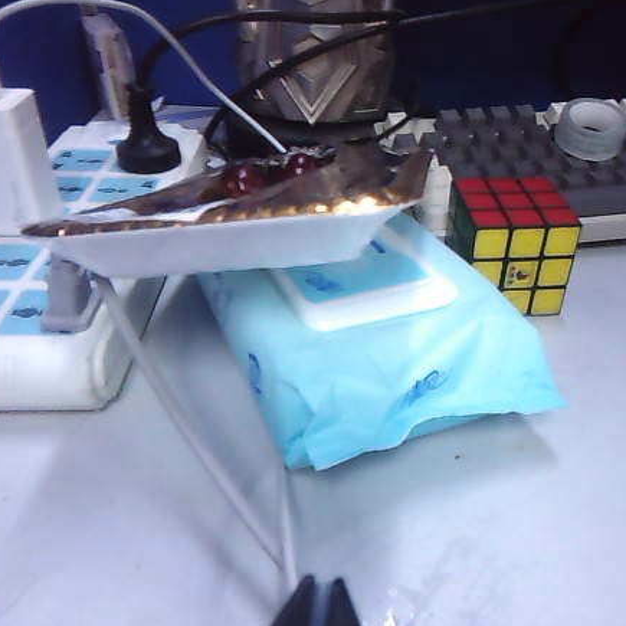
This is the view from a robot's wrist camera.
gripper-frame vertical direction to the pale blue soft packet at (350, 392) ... Down.
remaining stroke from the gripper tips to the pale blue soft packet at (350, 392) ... 13.1 centimeters.
